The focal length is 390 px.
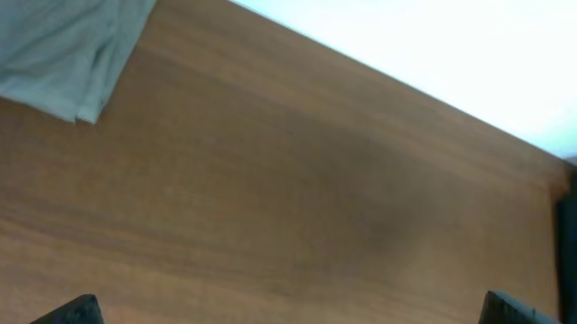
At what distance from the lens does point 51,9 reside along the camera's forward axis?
482 millimetres

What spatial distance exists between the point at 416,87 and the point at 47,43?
0.59 metres

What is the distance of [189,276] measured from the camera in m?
0.45

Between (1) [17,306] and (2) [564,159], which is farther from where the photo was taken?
(2) [564,159]

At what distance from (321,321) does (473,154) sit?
45.0 cm

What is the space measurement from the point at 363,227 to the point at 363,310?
11.8cm

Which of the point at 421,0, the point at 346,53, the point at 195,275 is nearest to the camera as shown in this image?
the point at 195,275

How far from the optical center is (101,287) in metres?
0.41

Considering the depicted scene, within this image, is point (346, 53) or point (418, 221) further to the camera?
point (346, 53)

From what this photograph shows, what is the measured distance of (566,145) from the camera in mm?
819

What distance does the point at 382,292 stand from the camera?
55.1 cm

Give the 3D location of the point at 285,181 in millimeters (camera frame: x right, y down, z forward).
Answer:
(-4, 28, 551)

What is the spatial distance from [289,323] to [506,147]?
593mm

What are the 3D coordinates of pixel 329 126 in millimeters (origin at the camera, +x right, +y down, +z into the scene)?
(66, -56, 620)

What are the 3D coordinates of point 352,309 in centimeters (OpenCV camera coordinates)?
(8.8, 20.1, 52.3)

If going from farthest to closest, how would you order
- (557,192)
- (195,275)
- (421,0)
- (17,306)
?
(557,192), (421,0), (195,275), (17,306)

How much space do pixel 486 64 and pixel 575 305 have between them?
469 millimetres

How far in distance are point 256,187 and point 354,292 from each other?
0.648 ft

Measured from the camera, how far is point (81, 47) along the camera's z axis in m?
0.47

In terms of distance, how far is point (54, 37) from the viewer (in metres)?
0.47

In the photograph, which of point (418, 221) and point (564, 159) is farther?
point (564, 159)

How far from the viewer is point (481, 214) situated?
2.265 feet

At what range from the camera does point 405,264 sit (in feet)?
1.92
